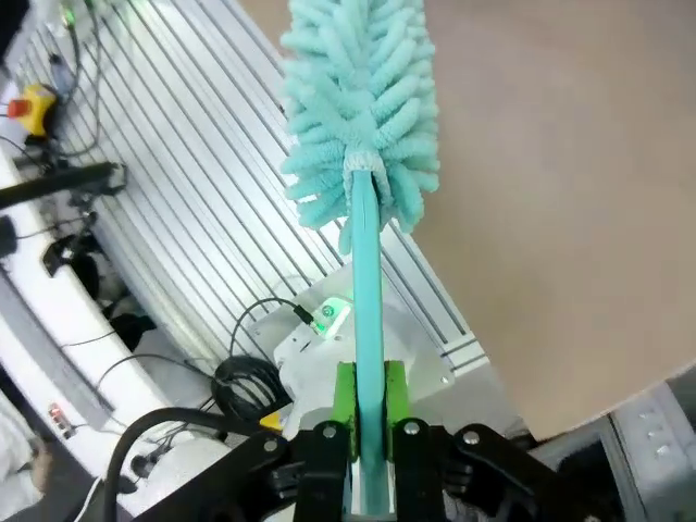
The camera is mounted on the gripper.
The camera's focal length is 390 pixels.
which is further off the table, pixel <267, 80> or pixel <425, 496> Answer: Pixel <425, 496>.
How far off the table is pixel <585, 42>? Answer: 5.4 inches.
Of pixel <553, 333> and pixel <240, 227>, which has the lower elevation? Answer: Pixel <240, 227>.
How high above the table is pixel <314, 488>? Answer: 17.1 inches.
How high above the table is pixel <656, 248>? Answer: 5.4 inches.
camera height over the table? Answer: 19.2 inches.
